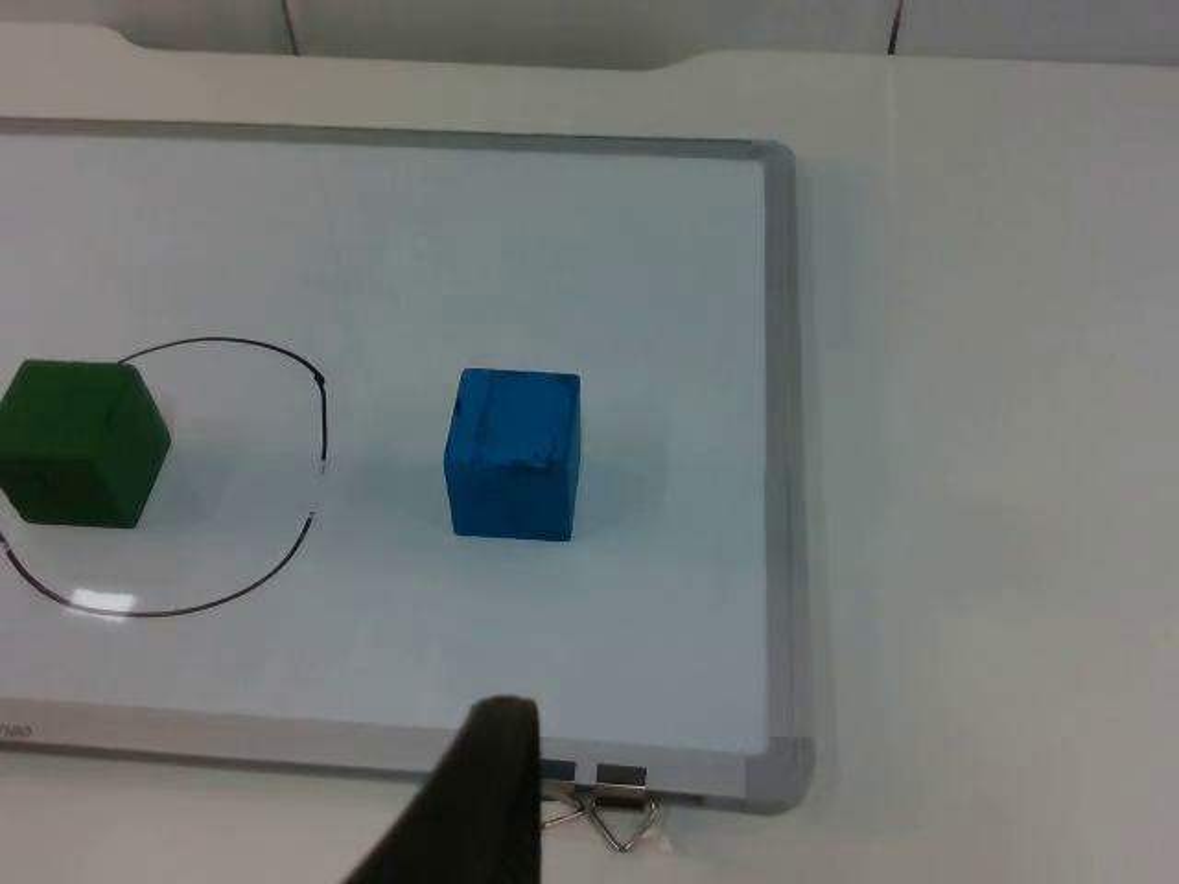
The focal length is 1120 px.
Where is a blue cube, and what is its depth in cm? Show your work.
Position in the image: (513, 455)
Edges: (507, 539), (516, 371)
Apparent span = √((516 − 507)² + (539 − 371)²) = 168 px
Real span ≈ 6.8 cm
Depth = focal length × real span / apparent span = 1120 × 6.8 / 168 = 45.3 cm
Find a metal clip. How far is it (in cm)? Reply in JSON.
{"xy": [618, 818], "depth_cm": 38.7}
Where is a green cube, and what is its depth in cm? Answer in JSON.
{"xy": [80, 444], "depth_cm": 43.5}
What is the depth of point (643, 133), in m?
0.643
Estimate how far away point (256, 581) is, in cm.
45.1
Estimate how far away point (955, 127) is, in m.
0.631
